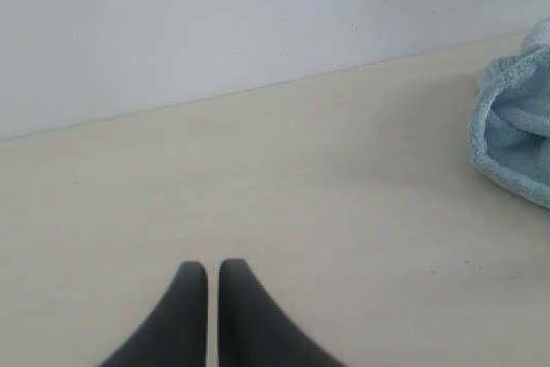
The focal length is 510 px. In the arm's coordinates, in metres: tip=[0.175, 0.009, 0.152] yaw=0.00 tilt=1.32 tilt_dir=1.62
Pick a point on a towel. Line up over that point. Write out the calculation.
Towel: pixel (511, 111)
Going straight down, the gripper lands: below the picture
Gap right in the picture ~ 0.209 m
Gap up in the picture ~ 0.289 m
Picture right, in the arm's axes = (cos(yaw), sin(yaw)) = (cos(0.00), sin(0.00)) = (1.000, 0.000)
Picture up, in the arm's axes = (-sin(yaw), cos(yaw)) = (0.000, 1.000)
Move = gap right * picture right + gap up * picture up = 0.209 * (1.000, 0.000) + 0.289 * (0.000, 1.000) = (0.209, 0.289) m
New position = tip + move = (0.175, 0.009) + (0.209, 0.289) = (0.384, 0.298) m
Distance to move = sqrt(0.209**2 + 0.289**2) = 0.357 m
Already lined up (within 0.02 m)? 0.357 >= 0.02, so no
